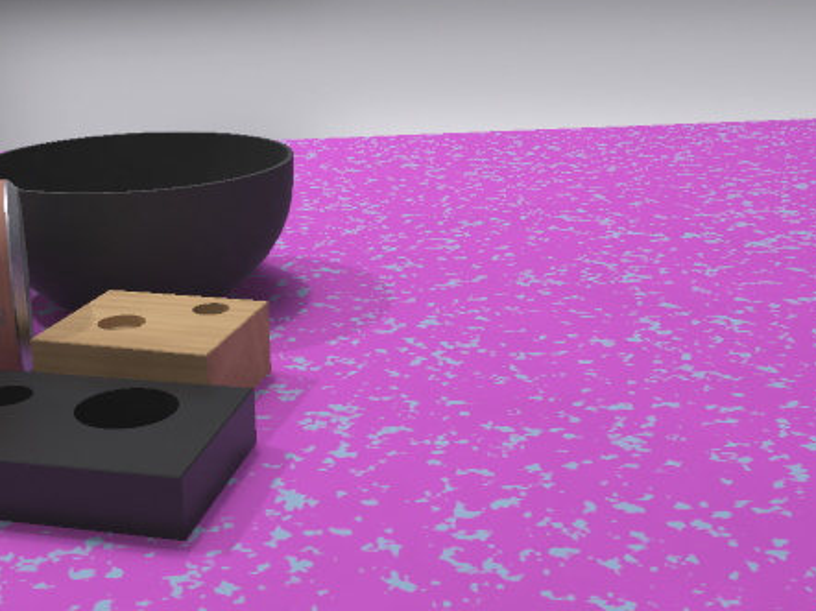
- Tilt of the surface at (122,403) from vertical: 0°
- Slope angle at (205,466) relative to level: 89°
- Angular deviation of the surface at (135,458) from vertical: 90°
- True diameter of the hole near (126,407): 37mm
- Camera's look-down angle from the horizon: 18°
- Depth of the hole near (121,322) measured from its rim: 5mm
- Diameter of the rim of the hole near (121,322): 20mm
